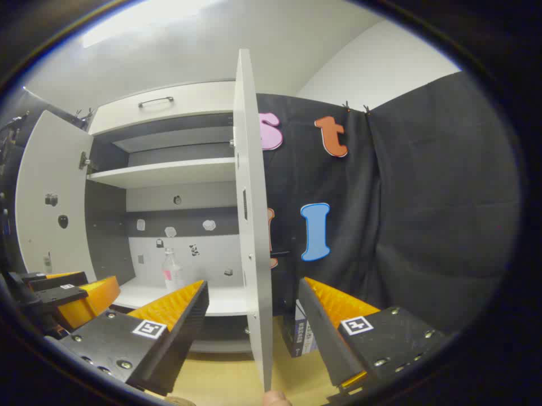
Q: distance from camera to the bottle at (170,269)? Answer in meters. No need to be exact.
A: About 0.56 m
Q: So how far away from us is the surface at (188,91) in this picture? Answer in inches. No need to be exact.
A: About 17 in
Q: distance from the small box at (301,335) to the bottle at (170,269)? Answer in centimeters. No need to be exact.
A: About 57 cm
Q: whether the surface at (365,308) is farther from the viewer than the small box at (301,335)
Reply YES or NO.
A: NO
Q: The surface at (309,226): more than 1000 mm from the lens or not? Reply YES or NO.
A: NO
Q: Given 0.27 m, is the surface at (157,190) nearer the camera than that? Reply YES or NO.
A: NO
